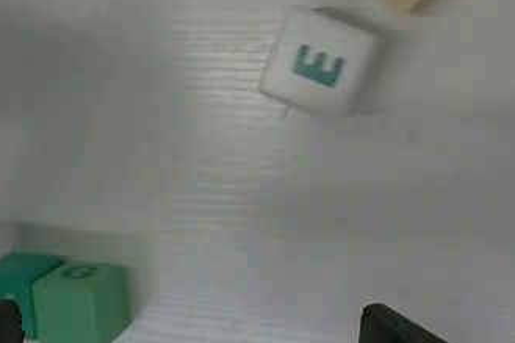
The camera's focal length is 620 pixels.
distance from camera to the teal-green cube near (80, 301) ... 10 in
distance from camera to the small white block near (313, 74) ... 8 in
